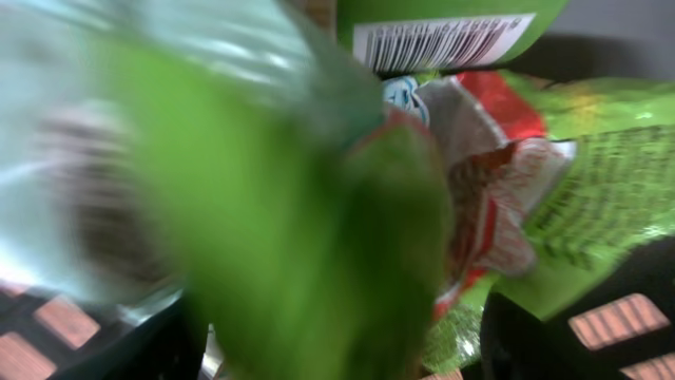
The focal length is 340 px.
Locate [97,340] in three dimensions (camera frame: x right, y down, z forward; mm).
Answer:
(-120, 74, 169)

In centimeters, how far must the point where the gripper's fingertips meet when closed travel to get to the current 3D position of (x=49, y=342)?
14.8

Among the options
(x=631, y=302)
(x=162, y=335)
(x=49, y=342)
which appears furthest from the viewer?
(x=49, y=342)

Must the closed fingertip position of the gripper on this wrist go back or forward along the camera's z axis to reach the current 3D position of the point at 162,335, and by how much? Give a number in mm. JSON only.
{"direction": "back", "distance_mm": 26}

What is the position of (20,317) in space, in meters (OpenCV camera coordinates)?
(-0.142, 0.056, 0.151)

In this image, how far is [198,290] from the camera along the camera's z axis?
0.082 m

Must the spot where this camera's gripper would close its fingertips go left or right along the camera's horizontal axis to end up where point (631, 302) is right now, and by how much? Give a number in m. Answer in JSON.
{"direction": "right", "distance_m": 0.105}

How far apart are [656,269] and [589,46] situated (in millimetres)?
83

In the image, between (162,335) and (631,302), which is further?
(631,302)

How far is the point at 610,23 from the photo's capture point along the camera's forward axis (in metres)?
0.110

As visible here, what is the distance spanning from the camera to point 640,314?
0.118 meters

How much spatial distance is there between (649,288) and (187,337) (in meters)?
0.151

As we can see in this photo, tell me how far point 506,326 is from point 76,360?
187mm

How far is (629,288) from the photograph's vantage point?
0.403ft

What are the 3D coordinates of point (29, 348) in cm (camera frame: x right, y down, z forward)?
(-13.6, 6.9, 14.9)

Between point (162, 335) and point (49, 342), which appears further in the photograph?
point (49, 342)

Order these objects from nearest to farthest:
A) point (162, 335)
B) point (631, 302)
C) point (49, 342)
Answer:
point (162, 335)
point (631, 302)
point (49, 342)

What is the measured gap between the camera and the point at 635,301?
0.395 feet

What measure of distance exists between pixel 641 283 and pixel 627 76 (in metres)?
0.073

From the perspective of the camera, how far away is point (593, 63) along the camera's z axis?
0.115 metres

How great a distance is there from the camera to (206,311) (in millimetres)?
87

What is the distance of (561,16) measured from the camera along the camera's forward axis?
111 millimetres

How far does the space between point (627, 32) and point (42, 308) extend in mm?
260

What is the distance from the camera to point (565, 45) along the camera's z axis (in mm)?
114
